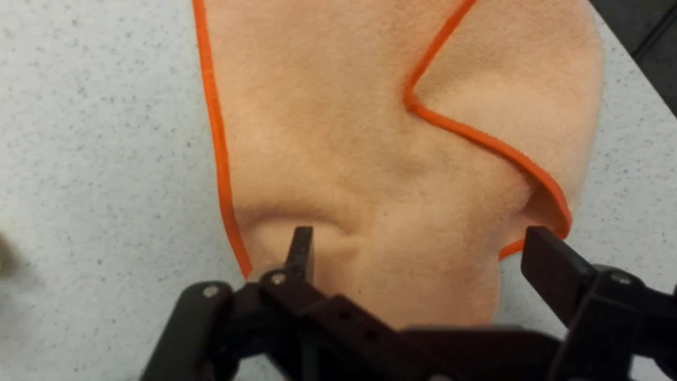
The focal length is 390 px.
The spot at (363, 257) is 0.8 inches above the table.
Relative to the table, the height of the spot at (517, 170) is 1.2 inches.
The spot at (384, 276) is 1.1 inches above the table.
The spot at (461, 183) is 1.1 inches above the table.
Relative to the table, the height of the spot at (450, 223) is 1.3 inches.
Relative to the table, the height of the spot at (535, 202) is 0.6 inches.
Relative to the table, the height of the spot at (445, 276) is 1.4 inches.
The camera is 7.9 inches above the table.
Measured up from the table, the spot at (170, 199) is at 0.0 inches.
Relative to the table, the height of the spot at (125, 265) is 0.0 inches.
